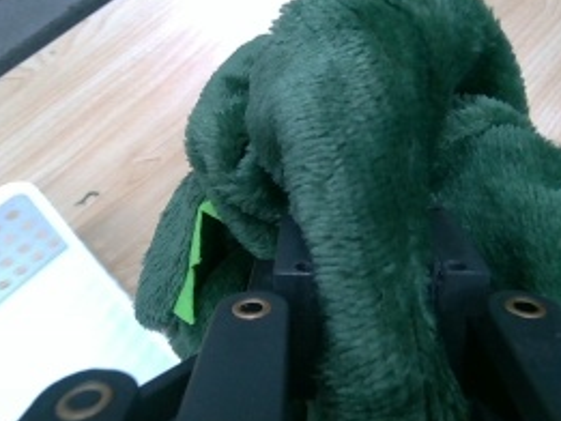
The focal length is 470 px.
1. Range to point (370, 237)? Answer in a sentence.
The distance between the lens and point (370, 237) is 7.6 centimetres.
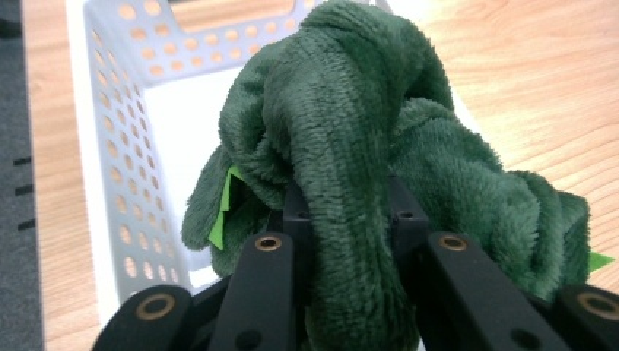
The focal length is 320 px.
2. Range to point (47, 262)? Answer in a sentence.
The distance between the lens and point (47, 262) is 18.2 centimetres.
